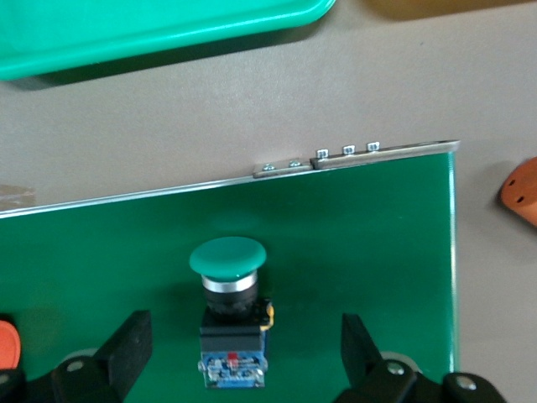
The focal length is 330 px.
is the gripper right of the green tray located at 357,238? no
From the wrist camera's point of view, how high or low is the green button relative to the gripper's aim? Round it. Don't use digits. three centimetres up
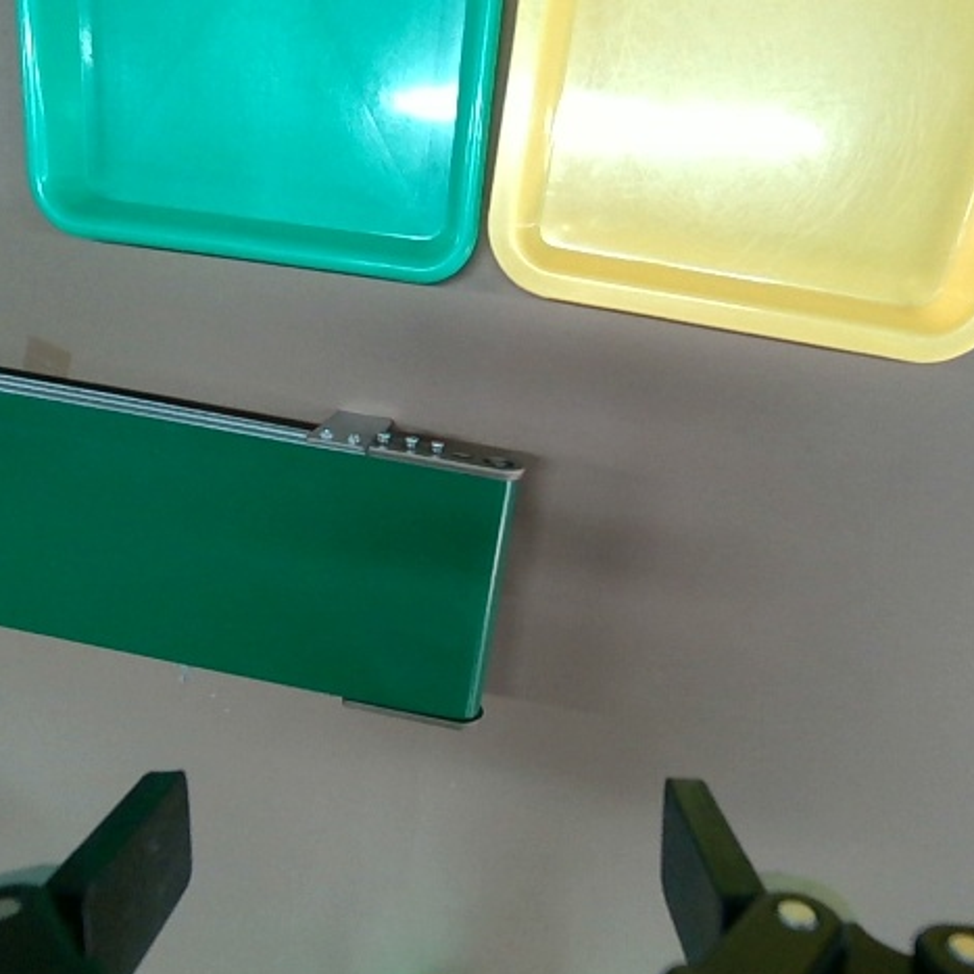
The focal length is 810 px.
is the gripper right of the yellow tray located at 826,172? no
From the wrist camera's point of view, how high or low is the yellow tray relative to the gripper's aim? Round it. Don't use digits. twenty centimetres up
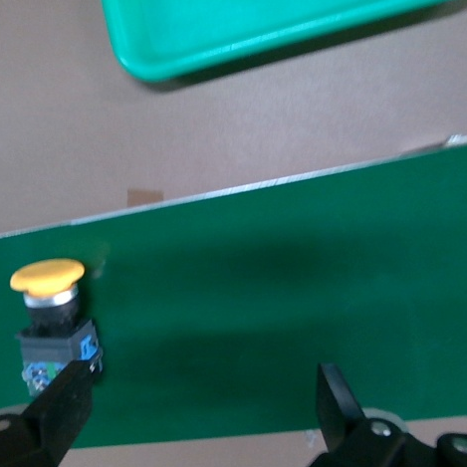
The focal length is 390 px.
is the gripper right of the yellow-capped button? yes
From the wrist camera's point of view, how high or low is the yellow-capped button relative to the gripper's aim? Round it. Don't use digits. three centimetres up
